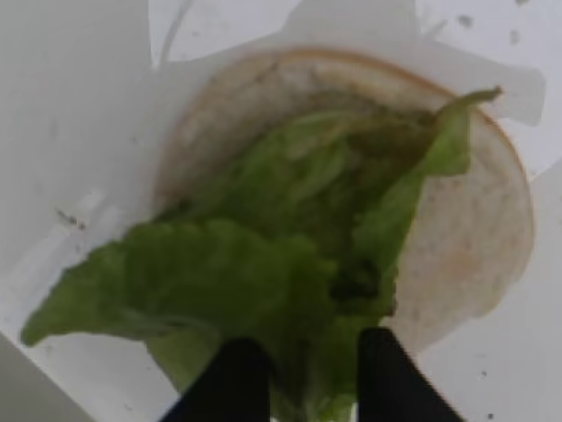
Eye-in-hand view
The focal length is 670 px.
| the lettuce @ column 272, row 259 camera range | 0.11m |
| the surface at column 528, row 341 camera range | 0.18m |
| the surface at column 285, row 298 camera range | 0.11m |
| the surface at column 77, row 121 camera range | 0.16m |
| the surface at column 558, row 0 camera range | 0.14m |
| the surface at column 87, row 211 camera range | 0.17m |
